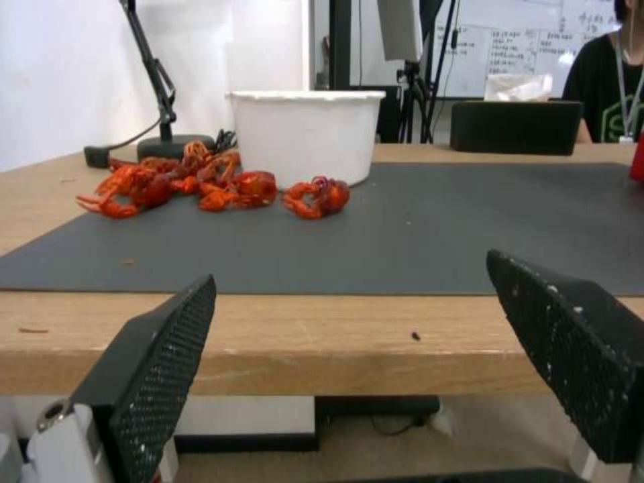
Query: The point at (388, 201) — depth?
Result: ~38.5 cm.
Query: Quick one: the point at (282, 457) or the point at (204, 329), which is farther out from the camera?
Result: The point at (282, 457).
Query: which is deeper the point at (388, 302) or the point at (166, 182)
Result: The point at (166, 182).
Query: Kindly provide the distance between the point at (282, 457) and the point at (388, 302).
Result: ~97.0 cm.
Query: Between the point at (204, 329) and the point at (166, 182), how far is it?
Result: ~31.7 cm.
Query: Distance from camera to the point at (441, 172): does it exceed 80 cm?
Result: Nope.
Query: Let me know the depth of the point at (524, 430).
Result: ~112.6 cm.
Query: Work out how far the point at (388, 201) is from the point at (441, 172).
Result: ~17.9 cm.
